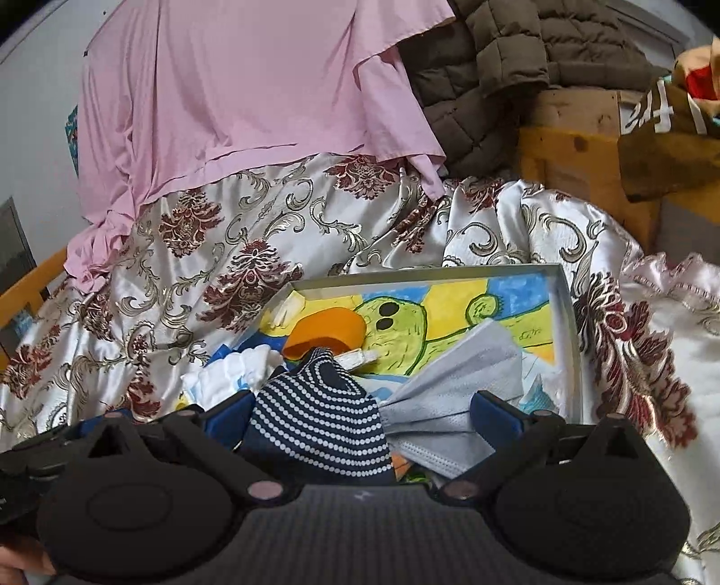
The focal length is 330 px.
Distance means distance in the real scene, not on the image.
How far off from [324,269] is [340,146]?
42.6 cm

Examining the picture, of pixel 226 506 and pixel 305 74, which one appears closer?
pixel 226 506

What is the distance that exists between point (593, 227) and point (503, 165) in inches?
12.03

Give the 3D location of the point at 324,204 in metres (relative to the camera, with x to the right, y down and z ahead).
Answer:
(-0.066, -0.180, 0.534)

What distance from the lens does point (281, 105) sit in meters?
0.764

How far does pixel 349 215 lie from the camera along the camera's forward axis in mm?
529

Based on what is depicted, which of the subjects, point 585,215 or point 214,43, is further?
point 214,43

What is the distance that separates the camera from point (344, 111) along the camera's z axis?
2.535ft

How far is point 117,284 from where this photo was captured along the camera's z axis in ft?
1.596

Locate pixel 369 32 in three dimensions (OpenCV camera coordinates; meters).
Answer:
(0.011, -0.586, 0.513)

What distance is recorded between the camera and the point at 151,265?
0.526 meters

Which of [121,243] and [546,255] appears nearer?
[546,255]

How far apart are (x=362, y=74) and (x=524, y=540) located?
0.730 m

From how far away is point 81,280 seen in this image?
1.806 feet

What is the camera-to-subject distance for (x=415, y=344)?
32.6 cm

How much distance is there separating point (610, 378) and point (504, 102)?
0.522 meters

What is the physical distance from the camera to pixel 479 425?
11.9 centimetres

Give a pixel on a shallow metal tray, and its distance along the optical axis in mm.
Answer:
[568,324], 245 mm
